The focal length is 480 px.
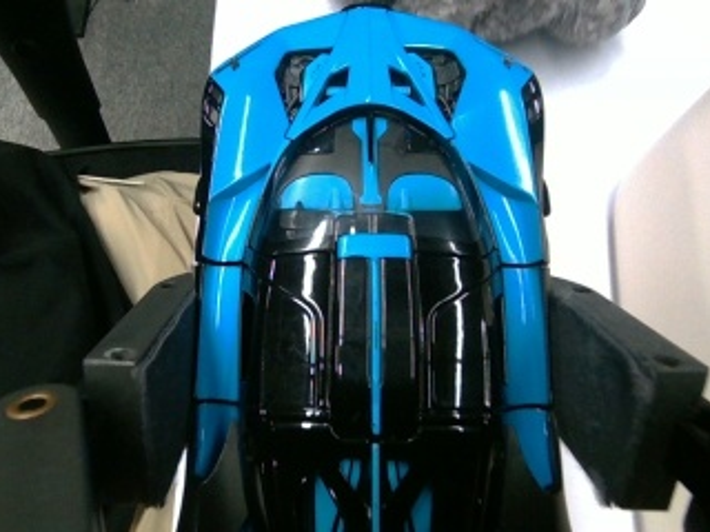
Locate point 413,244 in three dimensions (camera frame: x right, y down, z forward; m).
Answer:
(0.009, -0.003, 0.075)

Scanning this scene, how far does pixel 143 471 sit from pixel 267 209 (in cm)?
4.2

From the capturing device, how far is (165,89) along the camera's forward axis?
40.64 inches

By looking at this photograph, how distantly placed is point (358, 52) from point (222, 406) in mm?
66

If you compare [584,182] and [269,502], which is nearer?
[269,502]

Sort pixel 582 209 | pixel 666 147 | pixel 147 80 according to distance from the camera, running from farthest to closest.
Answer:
pixel 147 80 > pixel 582 209 > pixel 666 147

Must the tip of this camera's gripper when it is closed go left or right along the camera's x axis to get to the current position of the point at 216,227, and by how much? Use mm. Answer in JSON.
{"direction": "left", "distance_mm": 23}

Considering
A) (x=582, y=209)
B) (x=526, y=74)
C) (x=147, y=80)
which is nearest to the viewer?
(x=526, y=74)

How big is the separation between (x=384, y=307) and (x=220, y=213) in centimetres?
3.1

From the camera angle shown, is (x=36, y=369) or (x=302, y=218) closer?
(x=302, y=218)

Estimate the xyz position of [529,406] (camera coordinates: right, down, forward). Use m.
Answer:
(0.025, 0.021, 0.073)

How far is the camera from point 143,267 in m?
0.32

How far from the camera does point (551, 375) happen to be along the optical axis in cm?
7.7

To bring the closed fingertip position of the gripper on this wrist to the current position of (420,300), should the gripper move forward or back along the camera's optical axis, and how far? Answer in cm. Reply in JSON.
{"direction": "back", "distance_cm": 4.0}

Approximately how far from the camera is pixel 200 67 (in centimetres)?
105.0

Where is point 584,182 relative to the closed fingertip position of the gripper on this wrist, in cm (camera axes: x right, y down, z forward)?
(11.2, -4.9, 13.2)

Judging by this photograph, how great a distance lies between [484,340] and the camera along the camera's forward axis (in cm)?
7.4

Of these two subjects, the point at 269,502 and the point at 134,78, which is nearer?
the point at 269,502

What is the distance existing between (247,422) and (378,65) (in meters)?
0.07

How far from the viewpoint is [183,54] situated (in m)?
1.06

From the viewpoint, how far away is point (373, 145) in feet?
0.27

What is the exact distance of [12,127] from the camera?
100.3 centimetres

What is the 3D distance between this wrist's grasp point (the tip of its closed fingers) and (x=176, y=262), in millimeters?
246

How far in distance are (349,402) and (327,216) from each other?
2.9 cm

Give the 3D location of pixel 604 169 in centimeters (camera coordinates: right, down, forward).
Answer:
(12.2, -4.8, 24.7)

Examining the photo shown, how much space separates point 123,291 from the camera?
310 mm

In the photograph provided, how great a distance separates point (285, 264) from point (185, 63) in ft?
3.75
